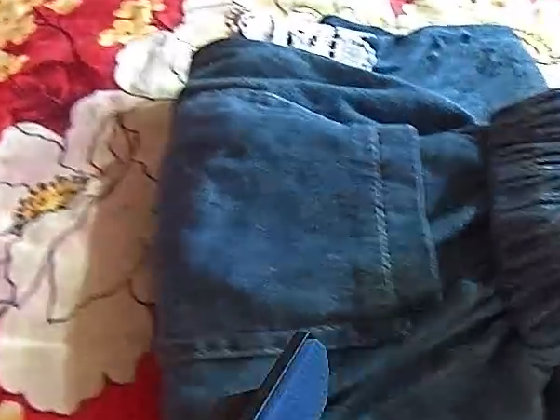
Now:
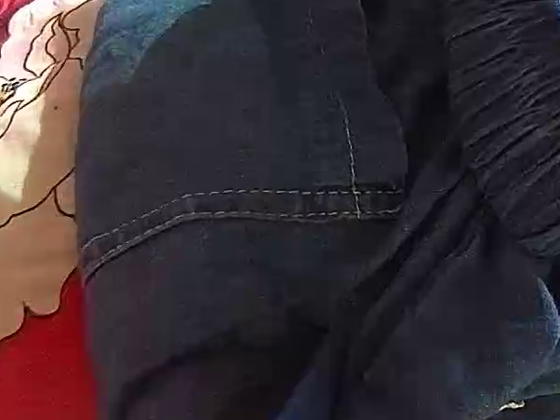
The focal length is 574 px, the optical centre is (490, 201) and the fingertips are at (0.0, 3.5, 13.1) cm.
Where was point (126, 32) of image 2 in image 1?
[197, 152]
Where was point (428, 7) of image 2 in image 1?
[473, 159]
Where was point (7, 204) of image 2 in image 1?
[83, 287]
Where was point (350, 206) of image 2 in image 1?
[393, 318]
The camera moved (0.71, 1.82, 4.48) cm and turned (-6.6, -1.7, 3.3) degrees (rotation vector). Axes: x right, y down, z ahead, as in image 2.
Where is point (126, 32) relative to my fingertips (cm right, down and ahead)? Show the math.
In image 1: (197, 152)
Lens distortion: too large to triangulate
Depth ≈ 12.9 cm
Right of the camera ≈ -9.9 cm
Down from the camera ≈ -4.6 cm
From the fingertips = (right, down, depth) - fingertips = (-9.9, -4.6, 12.9) - (0.0, 3.5, 13.1) = (-9.9, -8.1, -0.2) cm
Is that point where the fingertips would close? no
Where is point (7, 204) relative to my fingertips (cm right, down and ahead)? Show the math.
In image 1: (83, 287)
Lens distortion: too large to triangulate
Depth ≈ 12.3 cm
Right of the camera ≈ -14.1 cm
Down from the camera ≈ 0.1 cm
From the fingertips = (right, down, depth) - fingertips = (-14.1, 0.1, 12.3) - (0.0, 3.5, 13.1) = (-14.1, -3.4, -0.8) cm
Is that point where the fingertips would close? no
